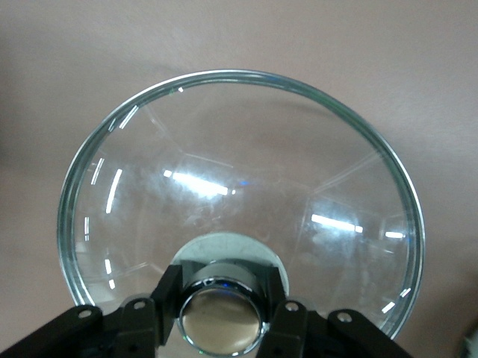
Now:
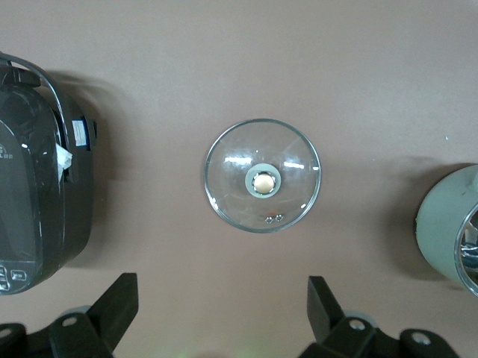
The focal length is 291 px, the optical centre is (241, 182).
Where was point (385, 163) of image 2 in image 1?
[444, 244]
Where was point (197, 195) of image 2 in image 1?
[109, 233]
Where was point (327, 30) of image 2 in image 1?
out of view
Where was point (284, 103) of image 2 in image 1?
[293, 103]
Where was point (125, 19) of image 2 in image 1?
out of view
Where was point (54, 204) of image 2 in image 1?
out of view
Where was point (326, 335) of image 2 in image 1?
on the gripper
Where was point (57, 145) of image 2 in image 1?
out of view
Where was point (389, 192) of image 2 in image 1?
[436, 290]
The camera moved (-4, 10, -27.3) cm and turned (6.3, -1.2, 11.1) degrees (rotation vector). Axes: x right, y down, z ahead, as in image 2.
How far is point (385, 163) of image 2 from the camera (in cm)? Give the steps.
In image 1: (444, 244)
Lens distortion: small
Corrected for the turn = (444, 244) rotated by (-6.3, 1.2, -11.1) degrees = (470, 236)
Parallax in x = 470 - 385 = 85 px
Pixels from centre = 470 - 241 = 229 px
Depth = (focal length * move right - pixels from centre * move ahead) / parallax = (291 * (-4) - 229 * (-27.3)) / 85 = (-1164 - (-6251.7)) / 85 = 5087.7 / 85 = 59.9 cm
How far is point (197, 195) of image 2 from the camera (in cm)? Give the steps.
In image 1: (109, 233)
Lens distortion: small
Corrected for the turn = (109, 233) rotated by (-6.3, 1.2, -11.1) degrees = (128, 291)
Parallax in y = 291 - 195 = 96 px
Pixels from centre = 291 - 182 = 109 px
Depth = (focal length * move down - pixels from centre * move ahead) / parallax = (291 * 10 - 109 * (-27.3)) / 96 = (2910 - (-2975.7)) / 96 = 5885.7 / 96 = 61.3 cm
